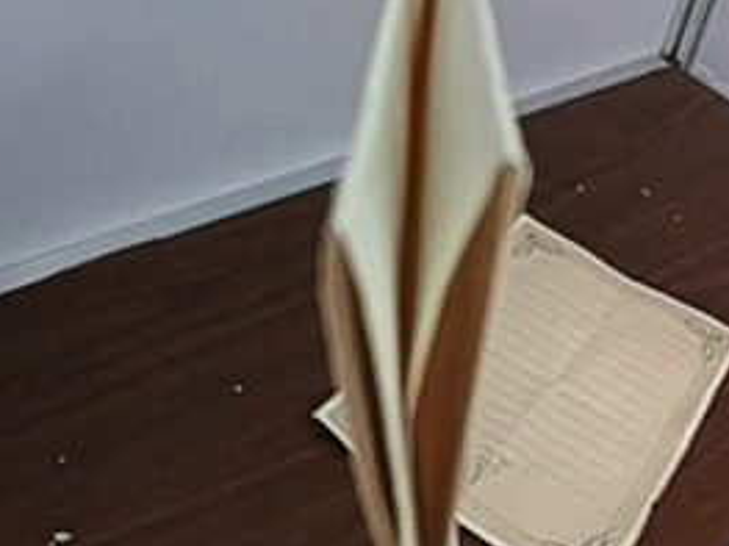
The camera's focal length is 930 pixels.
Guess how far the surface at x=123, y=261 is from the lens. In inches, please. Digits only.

23.6

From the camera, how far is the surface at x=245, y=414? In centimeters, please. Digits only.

52.4

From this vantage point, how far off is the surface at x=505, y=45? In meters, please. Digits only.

0.777

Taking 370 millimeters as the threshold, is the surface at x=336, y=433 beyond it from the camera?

yes

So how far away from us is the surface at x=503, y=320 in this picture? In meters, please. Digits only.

0.605

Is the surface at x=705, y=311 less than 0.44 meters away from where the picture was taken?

no

